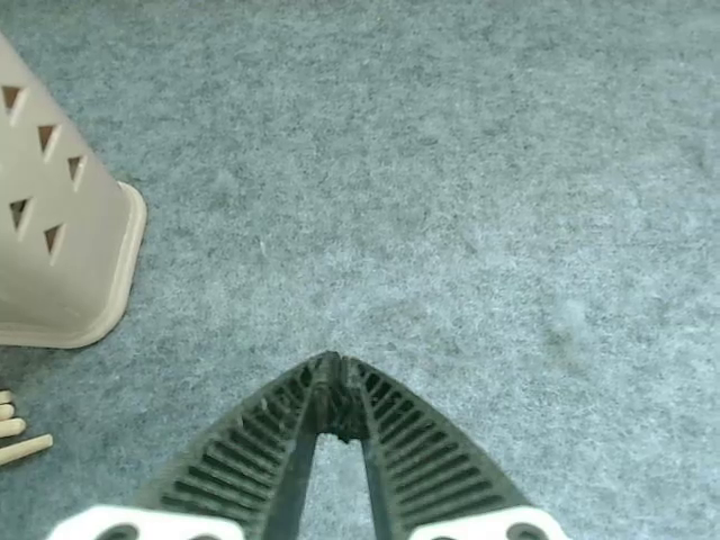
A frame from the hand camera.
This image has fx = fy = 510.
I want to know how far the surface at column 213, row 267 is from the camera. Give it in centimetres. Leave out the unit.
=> 20.4
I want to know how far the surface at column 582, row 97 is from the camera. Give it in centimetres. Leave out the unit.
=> 23.8
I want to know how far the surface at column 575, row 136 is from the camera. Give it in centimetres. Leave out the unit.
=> 22.9
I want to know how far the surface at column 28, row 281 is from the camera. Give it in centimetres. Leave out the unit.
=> 15.4
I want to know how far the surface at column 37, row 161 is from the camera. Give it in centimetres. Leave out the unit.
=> 14.9
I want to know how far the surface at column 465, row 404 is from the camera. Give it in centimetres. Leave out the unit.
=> 18.1
